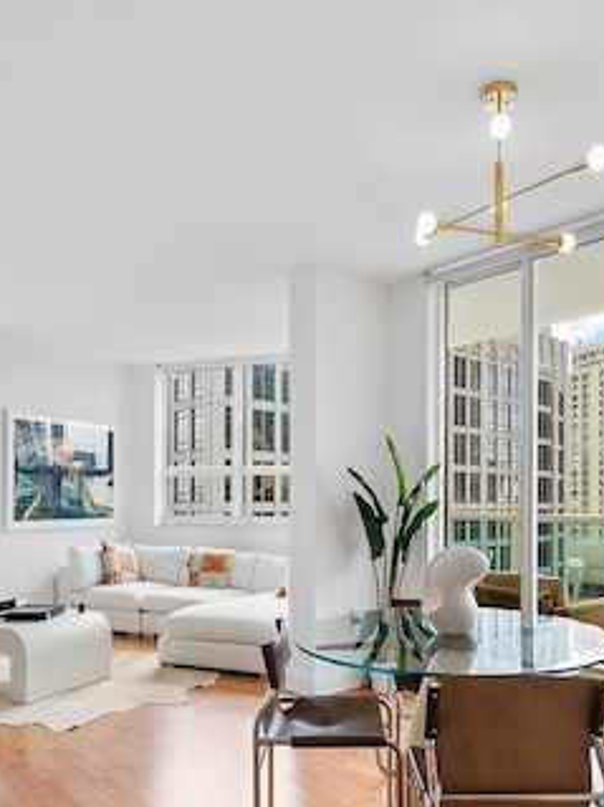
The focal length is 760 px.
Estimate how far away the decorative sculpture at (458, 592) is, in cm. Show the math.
Endpoints: (463, 545), (442, 636)
True size ≈ 32.0 cm
Size in pixels = √((463 - 442)² + (636 - 545)²) = 93 px
Depth = focal length × true size / size in pixels = 760 × 32.0 / 93 = 261.5 cm
